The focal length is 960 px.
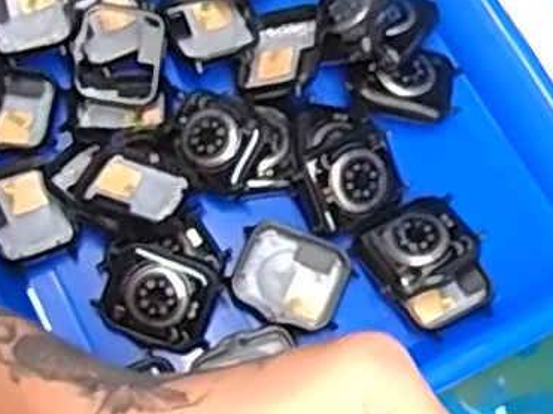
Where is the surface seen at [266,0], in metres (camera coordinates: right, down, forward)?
(-0.005, -0.092, 0.431)

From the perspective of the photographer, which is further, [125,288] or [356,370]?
[125,288]

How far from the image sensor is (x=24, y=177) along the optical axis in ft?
1.289

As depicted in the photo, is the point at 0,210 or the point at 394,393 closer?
the point at 394,393

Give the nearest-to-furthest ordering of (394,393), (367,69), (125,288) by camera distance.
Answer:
(394,393), (125,288), (367,69)

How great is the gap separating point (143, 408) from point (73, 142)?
16.6 centimetres

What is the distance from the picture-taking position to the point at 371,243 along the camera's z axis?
0.390 metres

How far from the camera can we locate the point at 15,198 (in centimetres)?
38.9

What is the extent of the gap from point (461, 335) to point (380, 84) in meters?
0.110

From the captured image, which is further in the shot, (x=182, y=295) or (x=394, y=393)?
(x=182, y=295)

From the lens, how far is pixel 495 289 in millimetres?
391

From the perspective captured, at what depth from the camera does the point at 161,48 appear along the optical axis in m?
0.406

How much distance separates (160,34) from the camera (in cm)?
40.5

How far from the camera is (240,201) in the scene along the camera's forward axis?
40.2 centimetres

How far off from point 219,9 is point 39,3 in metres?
0.079

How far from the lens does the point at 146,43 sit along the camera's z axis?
0.403 meters

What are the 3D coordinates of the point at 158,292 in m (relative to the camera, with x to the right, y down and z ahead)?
(-0.046, 0.033, 0.369)

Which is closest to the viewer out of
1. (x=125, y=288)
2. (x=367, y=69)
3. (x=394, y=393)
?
(x=394, y=393)

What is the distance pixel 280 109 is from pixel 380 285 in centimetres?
8.6

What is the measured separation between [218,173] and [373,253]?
0.230 ft

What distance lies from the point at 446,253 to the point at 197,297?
0.099m

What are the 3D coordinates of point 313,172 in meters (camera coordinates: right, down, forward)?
(0.014, -0.014, 0.383)

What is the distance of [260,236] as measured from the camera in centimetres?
38.9
